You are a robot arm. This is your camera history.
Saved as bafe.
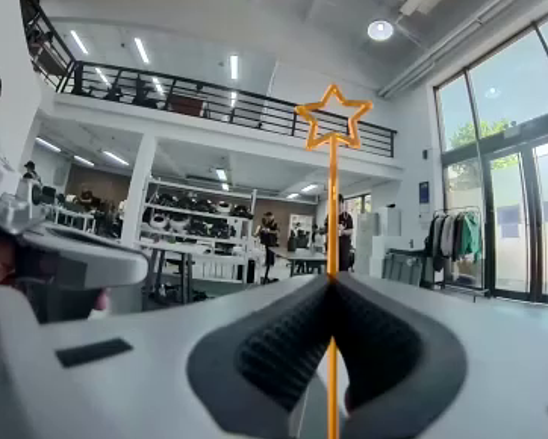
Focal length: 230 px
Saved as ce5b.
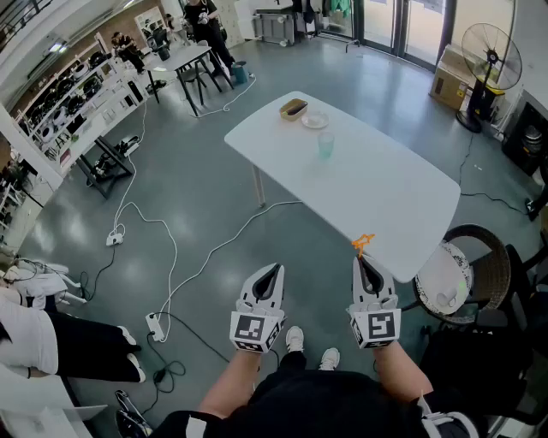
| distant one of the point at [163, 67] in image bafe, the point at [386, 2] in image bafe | the point at [163, 67] in image bafe |
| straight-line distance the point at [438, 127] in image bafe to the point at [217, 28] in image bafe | 19.9 ft |
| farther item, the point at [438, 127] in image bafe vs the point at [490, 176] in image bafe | the point at [438, 127] in image bafe |
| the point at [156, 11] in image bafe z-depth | 14.4 ft |
